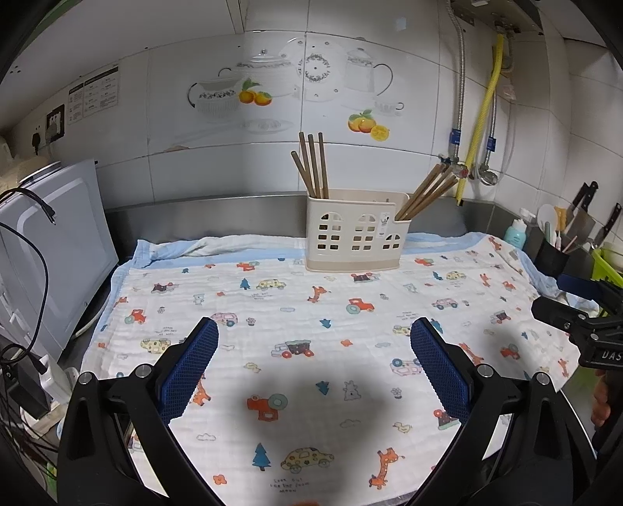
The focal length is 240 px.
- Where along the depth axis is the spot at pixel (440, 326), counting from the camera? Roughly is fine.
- 332 millimetres from the camera.
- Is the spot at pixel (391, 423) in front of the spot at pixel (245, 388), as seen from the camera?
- yes
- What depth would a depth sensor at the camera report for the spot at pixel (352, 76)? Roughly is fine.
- Its depth is about 399 millimetres.
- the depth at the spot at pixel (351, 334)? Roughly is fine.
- Somewhere near 323 millimetres.
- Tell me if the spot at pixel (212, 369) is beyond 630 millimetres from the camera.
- no
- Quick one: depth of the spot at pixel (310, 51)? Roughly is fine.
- Its depth is about 356 millimetres.
